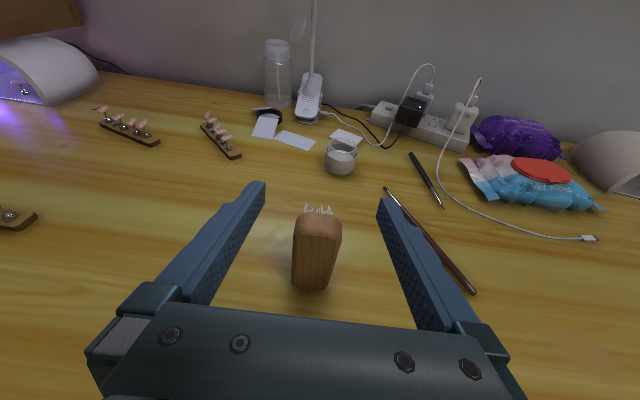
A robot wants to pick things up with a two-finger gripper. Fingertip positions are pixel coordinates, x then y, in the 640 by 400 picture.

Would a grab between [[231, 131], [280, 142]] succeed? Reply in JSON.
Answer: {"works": false, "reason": "misses"}

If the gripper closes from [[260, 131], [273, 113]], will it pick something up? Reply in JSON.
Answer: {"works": false, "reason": "too_narrow"}

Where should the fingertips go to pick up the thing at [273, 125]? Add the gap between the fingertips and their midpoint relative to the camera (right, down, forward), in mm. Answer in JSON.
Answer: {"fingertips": [[248, 118], [285, 125]], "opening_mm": 71, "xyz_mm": [-99, -147, 440]}

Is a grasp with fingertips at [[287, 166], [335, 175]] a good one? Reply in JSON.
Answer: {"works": false, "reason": "finger_hits_object"}

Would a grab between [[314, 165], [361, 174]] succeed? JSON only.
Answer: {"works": true}

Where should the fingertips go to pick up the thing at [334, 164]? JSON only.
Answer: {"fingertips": [[316, 161], [356, 178]]}

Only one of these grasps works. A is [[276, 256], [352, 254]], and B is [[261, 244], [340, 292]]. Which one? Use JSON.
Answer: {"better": "A", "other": "slips"}

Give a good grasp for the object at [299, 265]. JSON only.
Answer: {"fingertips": [[283, 224], [354, 272]]}

